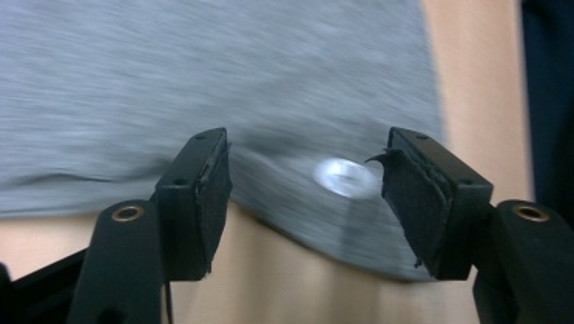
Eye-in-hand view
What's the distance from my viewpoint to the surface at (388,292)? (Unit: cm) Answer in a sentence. From the viewpoint of this photo, the surface at (388,292) is 14.9 cm away.
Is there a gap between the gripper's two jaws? Yes, the jaws are open with a gap between them.
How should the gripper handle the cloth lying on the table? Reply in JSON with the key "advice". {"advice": "Pinch an edge or a raised fold, then lift slowly so it doesn't slip or snag."}
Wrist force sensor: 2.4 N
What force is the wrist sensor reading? 2.4 N
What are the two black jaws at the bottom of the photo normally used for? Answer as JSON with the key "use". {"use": "gripping and holding objects"}
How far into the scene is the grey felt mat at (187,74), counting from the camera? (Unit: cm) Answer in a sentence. The distance from the camera to the grey felt mat at (187,74) is 15.6 cm.
